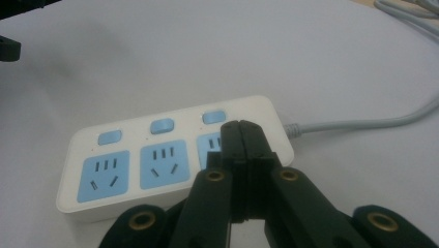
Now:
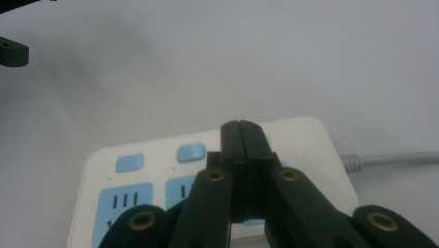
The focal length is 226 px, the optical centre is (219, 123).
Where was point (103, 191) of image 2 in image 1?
[86, 160]
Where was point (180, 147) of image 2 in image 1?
[153, 122]
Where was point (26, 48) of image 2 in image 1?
[19, 44]
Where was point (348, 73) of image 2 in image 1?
[298, 66]
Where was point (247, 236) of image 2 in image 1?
hidden
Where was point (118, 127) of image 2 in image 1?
[100, 116]
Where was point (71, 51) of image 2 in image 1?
[56, 54]
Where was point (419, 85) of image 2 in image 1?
[353, 73]
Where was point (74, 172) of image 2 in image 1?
[59, 153]
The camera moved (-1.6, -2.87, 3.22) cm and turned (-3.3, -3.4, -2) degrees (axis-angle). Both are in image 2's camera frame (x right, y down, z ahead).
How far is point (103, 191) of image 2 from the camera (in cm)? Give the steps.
Match in image 1: (86, 160)
Lens distortion: small
Without the rotation = (86, 160) rotated by (3.3, 3.4, 2) degrees = (103, 142)
Disparity in y = 142 - 191 = -49 px
Pixels from centre = 142 - 123 = 19 px
Depth = (focal length × move down - pixels from centre × move ahead) / disparity = (226 × (-2.87) - 19 × 3.22) / (-49) = (-648.62 - 61.18) / (-49) = -709.8 / (-49) = 14.5 cm
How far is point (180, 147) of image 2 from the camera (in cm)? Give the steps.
Match in image 1: (153, 122)
Lens distortion: small
Without the rotation = (153, 122) rotated by (3.3, 3.4, 2) degrees = (167, 107)
Disparity in y = 107 - 147 = -40 px
Pixels from centre = 107 - 123 = -16 px
Depth = (focal length × move down - pixels from centre × move ahead) / disparity = (226 × (-2.87) - (-16) × 3.22) / (-40) = (-648.62 - (-51.52)) / (-40) = -597.1 / (-40) = 14.9 cm
